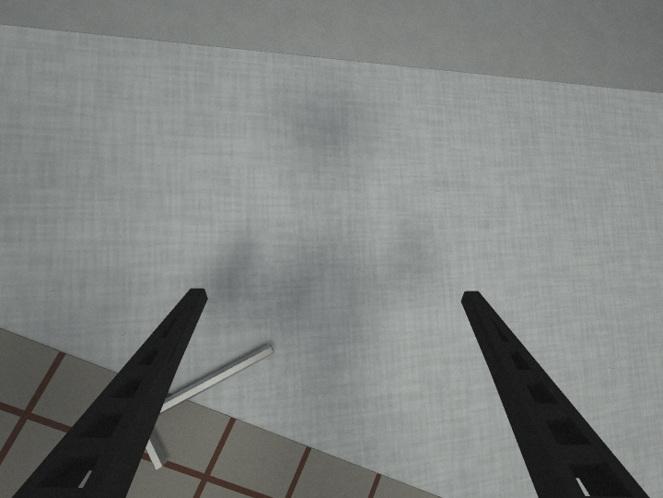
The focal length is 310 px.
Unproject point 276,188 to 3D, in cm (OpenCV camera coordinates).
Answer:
(-3.8, -4.2, 21.8)

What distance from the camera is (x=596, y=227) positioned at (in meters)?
0.273

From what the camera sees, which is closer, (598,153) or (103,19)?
(598,153)

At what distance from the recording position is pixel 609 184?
0.281 meters

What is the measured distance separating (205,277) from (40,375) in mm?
103

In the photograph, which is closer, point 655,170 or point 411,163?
point 411,163

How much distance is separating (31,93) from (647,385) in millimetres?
508

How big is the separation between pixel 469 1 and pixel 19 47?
4.245ft

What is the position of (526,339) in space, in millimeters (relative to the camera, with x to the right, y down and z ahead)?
(154, 72, 248)

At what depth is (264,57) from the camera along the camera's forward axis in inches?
8.86

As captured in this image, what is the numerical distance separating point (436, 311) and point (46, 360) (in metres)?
0.249

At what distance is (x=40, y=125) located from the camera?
0.191 metres

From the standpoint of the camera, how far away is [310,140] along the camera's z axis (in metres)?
0.226

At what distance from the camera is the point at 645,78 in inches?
46.92

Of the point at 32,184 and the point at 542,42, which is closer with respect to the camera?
the point at 32,184

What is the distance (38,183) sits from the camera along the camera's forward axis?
0.188m

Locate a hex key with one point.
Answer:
[198,389]

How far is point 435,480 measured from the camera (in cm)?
22.1
